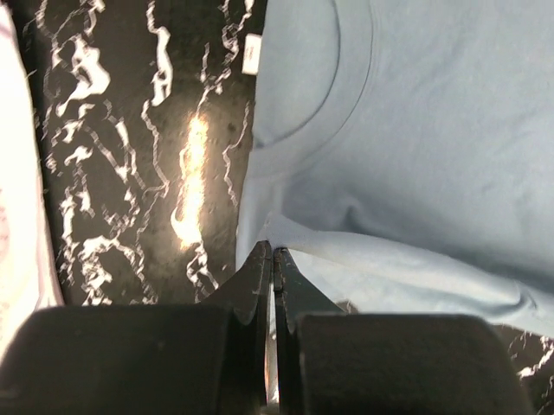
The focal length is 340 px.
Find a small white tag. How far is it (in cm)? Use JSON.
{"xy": [252, 54], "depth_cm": 23.9}
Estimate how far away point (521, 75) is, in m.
0.24
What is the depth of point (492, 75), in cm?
24.1
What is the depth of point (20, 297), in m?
0.29
